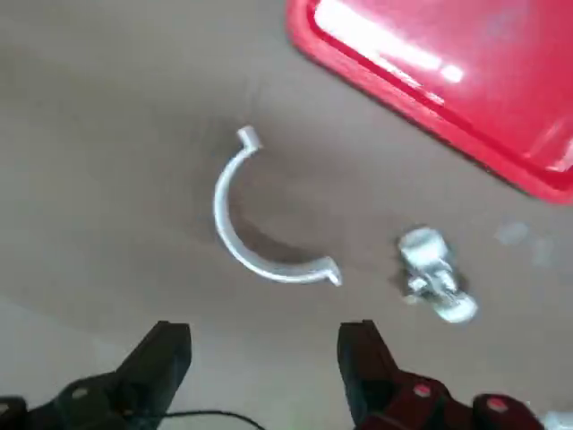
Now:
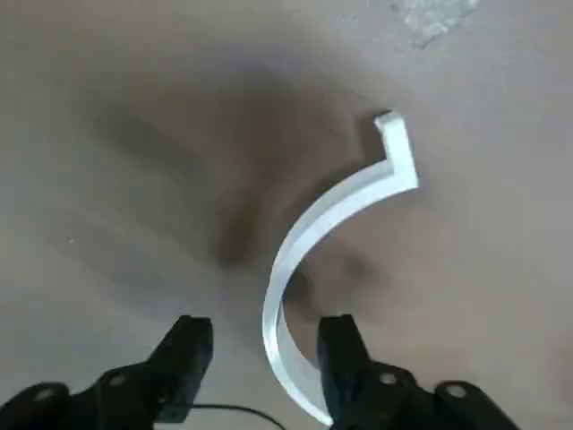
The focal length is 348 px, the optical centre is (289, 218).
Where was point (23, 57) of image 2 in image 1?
[116, 128]
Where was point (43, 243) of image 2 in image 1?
[124, 204]
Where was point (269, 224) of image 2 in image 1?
[216, 180]
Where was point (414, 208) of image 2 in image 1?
[272, 164]
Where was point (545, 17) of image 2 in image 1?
[293, 87]
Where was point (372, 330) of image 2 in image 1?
[273, 226]
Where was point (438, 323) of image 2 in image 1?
[301, 218]
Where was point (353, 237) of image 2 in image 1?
[251, 181]
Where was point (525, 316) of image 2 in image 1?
[338, 208]
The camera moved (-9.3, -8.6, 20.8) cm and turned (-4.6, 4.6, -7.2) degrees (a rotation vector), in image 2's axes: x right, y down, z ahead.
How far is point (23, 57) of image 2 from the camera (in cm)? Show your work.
In image 1: (116, 128)
Lens distortion: small
Corrected for the turn = (116, 128) rotated by (4.6, -4.6, 7.2) degrees = (90, 68)
Parallax in x = 90 - 23 = 67 px
Pixels from centre = 90 - 289 = -199 px
Depth = (focal length * move right - pixels from centre * move ahead) / parallax = (348 * (-9.3) - (-199) * 20.8) / 67 = (-3236.4 - (-4139.2)) / 67 = 902.8 / 67 = 13.5 cm
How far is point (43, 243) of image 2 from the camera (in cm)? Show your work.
In image 1: (124, 204)
Lens distortion: small
Corrected for the turn = (124, 204) rotated by (4.6, -4.6, 7.2) degrees = (92, 151)
Parallax in y = 151 - 243 = -92 px
Pixels from centre = 151 - 218 = -67 px
Depth = (focal length * move down - pixels from centre * move ahead) / parallax = (348 * (-8.6) - (-67) * 20.8) / (-92) = (-2992.8 - (-1393.6)) / (-92) = -1599.2 / (-92) = 17.4 cm
